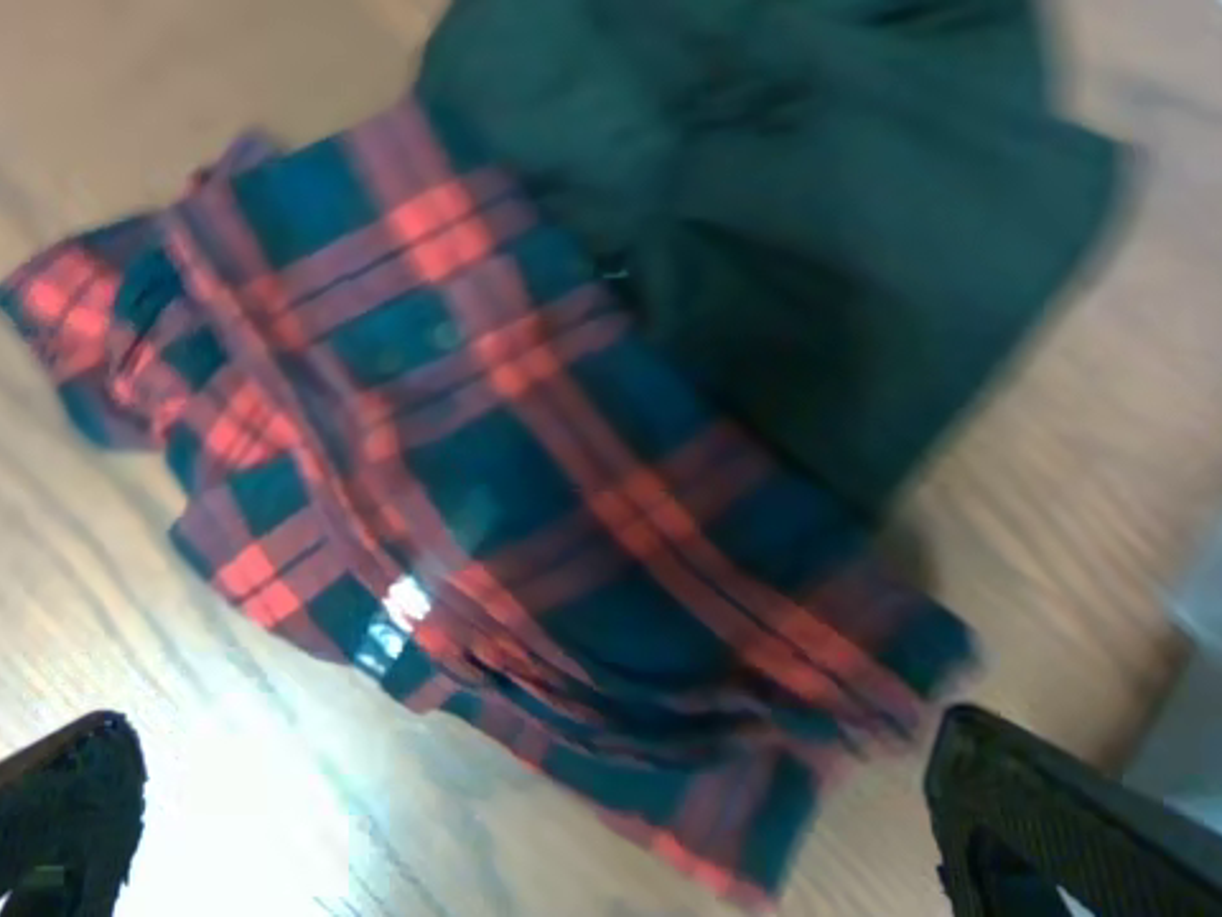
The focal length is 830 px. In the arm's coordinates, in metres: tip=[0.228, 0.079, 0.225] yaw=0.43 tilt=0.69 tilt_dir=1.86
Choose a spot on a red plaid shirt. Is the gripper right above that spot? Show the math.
Red plaid shirt: pixel (339, 329)
Where the gripper would land: (445, 685)
Offset right in the image ≈ -0.042 m
Offset up in the image ≈ 0.125 m
Image right, in the arm's axes = (cos(yaw), sin(yaw)) = (cos(0.43), sin(0.43)) = (0.909, 0.417)
Image up, in the arm's axes = (-sin(yaw), cos(yaw)) = (-0.417, 0.909)
Move = offset right · image right + offset up · image up = -0.042 · (0.909, 0.417) + 0.125 · (-0.417, 0.909) = (-0.090, 0.096) m
Goal = tip + move = (0.228, 0.079) + (-0.090, 0.096) = (0.138, 0.175) m
Length of the move = √((-0.090)² + 0.096²) = 0.132 m
Lined up (within 0.02 m)? 0.132 ≥ 0.02, so no
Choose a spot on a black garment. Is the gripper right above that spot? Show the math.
Black garment: pixel (821, 179)
Where the gripper would land: (445, 685)
Offset right in the image ≈ 0.141 m
Offset up in the image ≈ 0.193 m
Image right, in the arm's axes = (cos(yaw), sin(yaw)) = (cos(0.43), sin(0.43)) = (0.909, 0.417)
Image up, in the arm's axes = (-sin(yaw), cos(yaw)) = (-0.417, 0.909)
Move = offset right · image right + offset up · image up = 0.141 · (0.909, 0.417) + 0.193 · (-0.417, 0.909) = (0.048, 0.234) m
Goal = tip + move = (0.228, 0.079) + (0.048, 0.234) = (0.276, 0.313) m
Length of the move = √(0.048² + 0.234²) = 0.239 m
Lined up (within 0.02 m)? 0.239 ≥ 0.02, so no
